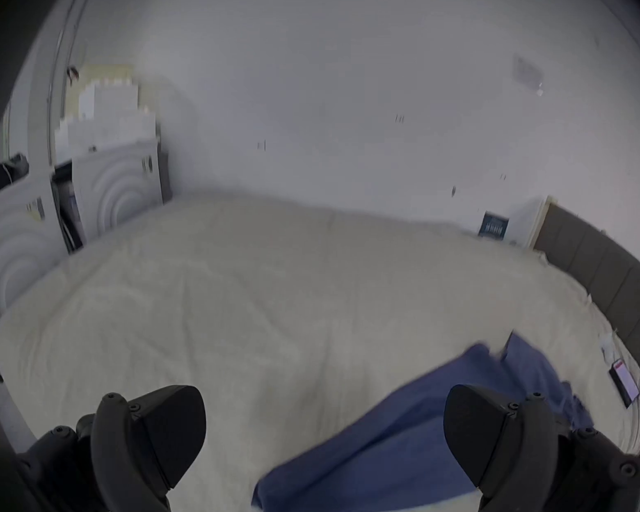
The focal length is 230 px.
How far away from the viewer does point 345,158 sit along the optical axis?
1057 mm

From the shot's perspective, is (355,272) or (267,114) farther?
(267,114)

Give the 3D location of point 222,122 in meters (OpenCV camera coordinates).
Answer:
(-0.516, -0.712, 1.043)

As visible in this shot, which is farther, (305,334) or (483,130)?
(483,130)

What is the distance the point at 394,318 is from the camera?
44.6 cm

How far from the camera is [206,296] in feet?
1.471

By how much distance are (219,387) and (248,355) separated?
0.073 metres

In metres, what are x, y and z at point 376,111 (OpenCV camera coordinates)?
(0.252, -0.674, 0.933)

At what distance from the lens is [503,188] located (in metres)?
0.967

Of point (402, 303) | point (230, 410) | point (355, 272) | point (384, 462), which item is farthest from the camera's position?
point (355, 272)

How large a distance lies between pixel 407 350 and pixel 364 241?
1.431 ft

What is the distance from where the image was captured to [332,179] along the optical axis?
111.1 cm

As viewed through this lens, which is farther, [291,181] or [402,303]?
[291,181]

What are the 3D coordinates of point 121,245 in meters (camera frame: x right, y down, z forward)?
(-0.659, -0.051, 0.593)

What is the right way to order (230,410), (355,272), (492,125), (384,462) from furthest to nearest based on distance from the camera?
(492,125)
(355,272)
(230,410)
(384,462)

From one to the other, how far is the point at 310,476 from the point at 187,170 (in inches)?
58.17

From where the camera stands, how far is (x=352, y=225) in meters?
0.883

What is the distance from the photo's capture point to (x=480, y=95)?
0.781 meters

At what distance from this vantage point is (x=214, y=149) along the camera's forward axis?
1.114m

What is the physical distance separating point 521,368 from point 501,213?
3.419 feet

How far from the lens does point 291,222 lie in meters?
0.843

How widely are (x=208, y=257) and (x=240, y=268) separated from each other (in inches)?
4.31

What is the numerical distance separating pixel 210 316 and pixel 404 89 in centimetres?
116.2
